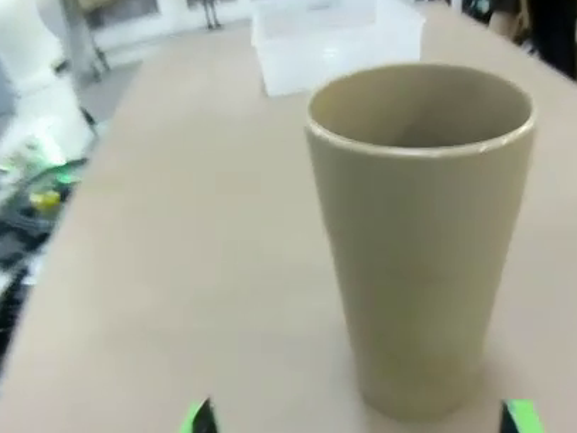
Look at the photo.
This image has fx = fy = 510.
> Which one is more in the foreground, pixel (245, 223) or pixel (516, 338)? Reply in plain English.
The nearer one is pixel (516, 338).
> Which one is more in the foreground, pixel (437, 359) or pixel (301, 168)? Reply in plain English.
The nearer one is pixel (437, 359).
> Which one is more in the foreground, pixel (253, 264) or pixel (291, 127)? Reply in plain English.
The nearer one is pixel (253, 264).
> Work out how far pixel (227, 166) is from the camera's viewpoint. Measure in inches. Reply in plain English.
Depth: 19.5 inches.
> Distance, pixel (245, 223) to pixel (227, 166)? Measure in inches. Reply in plain English.
approx 4.1 inches
